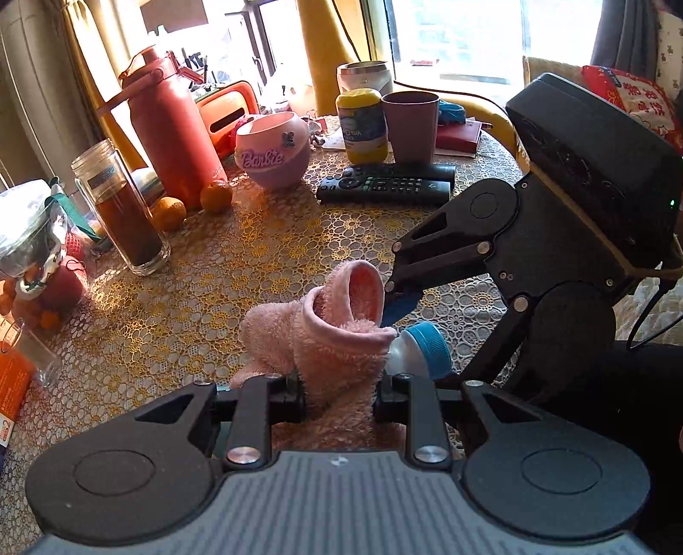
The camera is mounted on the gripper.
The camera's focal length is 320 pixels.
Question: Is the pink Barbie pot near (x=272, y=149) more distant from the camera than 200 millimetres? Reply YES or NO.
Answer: YES

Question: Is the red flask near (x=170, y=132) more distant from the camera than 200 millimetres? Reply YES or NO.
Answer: YES

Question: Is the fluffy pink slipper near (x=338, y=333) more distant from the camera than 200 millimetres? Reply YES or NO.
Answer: NO

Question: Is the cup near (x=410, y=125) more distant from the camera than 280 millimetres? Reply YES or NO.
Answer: YES

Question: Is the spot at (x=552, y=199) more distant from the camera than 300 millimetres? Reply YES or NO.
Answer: NO

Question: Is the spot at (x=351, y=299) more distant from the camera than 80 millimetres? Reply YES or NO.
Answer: YES

